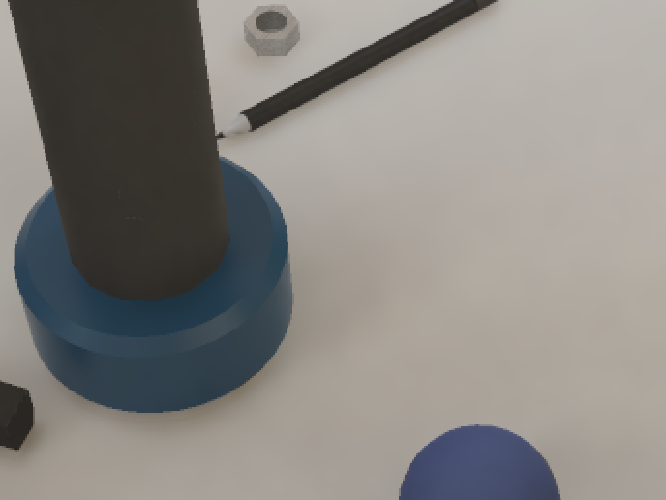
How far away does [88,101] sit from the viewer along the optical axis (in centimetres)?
46.1

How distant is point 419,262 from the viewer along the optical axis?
1.875 ft

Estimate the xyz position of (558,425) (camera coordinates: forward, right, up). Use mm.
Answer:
(532, 65, -50)

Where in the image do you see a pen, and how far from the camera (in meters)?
[363, 61], 0.618 meters

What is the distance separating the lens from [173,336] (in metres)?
0.515

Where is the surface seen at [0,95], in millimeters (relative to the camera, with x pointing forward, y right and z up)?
(623, -109, 50)

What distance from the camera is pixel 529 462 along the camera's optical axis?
48.0 cm

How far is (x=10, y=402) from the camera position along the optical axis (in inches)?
20.70

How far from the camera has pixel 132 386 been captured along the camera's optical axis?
20.73 inches

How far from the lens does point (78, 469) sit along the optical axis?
530 millimetres

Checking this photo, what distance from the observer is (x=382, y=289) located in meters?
0.566

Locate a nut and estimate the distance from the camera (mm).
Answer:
(266, 22), 635 mm
